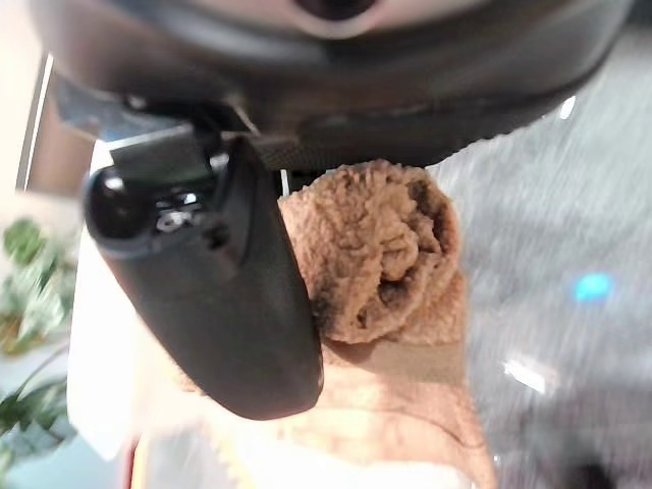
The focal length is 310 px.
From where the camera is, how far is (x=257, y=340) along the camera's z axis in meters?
0.065

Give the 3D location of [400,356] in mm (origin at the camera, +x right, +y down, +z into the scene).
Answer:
(23, 31, 93)

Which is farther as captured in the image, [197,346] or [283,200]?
[283,200]

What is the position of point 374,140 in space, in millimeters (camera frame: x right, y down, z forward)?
(10, -24, 65)

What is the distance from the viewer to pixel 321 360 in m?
0.085

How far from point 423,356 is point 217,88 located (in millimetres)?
86

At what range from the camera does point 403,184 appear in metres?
0.079

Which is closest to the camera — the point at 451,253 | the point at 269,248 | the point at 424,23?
the point at 424,23

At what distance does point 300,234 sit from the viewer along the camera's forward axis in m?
0.087

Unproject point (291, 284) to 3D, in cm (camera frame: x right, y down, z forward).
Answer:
(-0.7, 0.7, 6.7)

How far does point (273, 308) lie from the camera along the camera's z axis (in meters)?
0.063

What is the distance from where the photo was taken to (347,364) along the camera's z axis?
0.092 meters

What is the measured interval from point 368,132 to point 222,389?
2.58 inches

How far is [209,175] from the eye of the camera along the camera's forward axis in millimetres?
53

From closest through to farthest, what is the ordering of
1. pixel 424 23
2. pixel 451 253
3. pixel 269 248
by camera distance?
pixel 424 23 → pixel 269 248 → pixel 451 253

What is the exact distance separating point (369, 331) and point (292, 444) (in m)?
0.050

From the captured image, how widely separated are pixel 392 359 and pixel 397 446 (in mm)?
25

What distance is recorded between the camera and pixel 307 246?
86mm

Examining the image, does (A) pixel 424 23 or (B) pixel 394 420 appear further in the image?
(B) pixel 394 420

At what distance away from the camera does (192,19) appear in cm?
3.7

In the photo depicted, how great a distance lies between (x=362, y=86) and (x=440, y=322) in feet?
0.234

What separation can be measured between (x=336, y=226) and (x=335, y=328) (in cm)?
2.7
